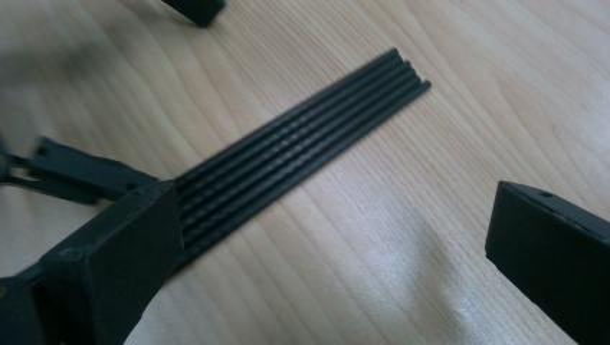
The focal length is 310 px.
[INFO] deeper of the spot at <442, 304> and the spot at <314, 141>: the spot at <314, 141>
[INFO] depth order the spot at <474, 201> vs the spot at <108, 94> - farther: the spot at <108, 94>
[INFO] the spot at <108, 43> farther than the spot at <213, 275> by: 1.8 inches
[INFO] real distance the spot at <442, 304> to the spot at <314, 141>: 3.1 inches
